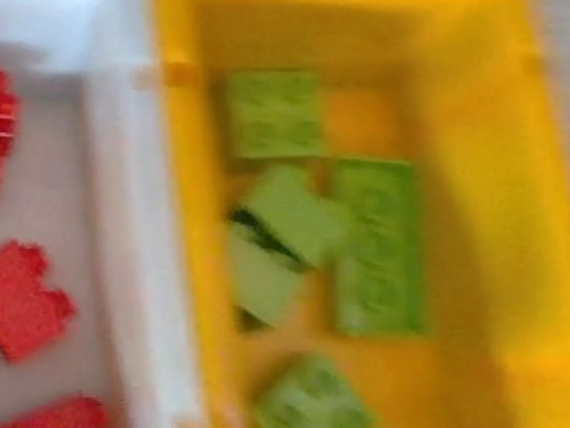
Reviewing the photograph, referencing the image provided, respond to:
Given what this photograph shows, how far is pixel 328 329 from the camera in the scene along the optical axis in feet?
0.935

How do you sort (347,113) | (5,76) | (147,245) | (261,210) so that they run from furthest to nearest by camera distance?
(347,113) > (261,210) > (5,76) > (147,245)

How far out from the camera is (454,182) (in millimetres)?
281

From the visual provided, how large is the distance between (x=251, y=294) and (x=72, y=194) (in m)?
0.073

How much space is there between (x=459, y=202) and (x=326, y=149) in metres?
0.052

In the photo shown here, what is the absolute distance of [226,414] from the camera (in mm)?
189

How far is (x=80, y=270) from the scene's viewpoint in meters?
0.260

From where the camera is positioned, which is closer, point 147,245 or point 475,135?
point 147,245

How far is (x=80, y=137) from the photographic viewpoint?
269 millimetres

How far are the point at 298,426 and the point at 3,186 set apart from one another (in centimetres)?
12.5

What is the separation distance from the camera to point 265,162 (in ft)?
0.906

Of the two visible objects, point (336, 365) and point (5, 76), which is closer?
point (5, 76)

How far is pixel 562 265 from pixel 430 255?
64mm

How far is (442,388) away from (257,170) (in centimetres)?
10.3

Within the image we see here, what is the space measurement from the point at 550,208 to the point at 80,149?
0.495 ft

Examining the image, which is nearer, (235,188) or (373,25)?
(373,25)

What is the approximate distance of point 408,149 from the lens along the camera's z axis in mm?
305

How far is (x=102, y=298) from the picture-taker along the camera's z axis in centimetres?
25.0

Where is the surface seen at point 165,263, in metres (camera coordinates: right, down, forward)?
(-0.030, 0.012, 0.193)

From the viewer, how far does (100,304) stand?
0.255m

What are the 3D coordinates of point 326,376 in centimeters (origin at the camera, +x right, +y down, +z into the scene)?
(1.3, 5.2, 26.0)

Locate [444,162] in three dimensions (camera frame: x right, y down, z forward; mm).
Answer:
(55, -18, 287)

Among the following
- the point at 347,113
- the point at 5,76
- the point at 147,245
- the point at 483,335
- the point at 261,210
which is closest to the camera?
the point at 147,245
